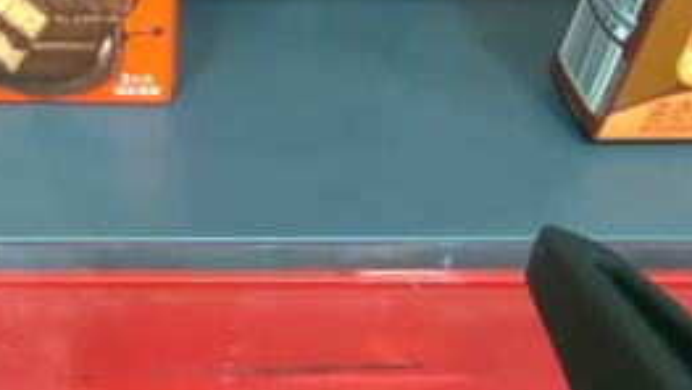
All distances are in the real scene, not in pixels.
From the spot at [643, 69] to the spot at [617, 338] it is nineteen centimetres.
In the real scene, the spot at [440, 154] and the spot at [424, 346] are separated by seven centimetres, point to point.
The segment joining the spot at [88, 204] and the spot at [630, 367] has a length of eighteen centimetres.
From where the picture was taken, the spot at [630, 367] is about ten centimetres away.
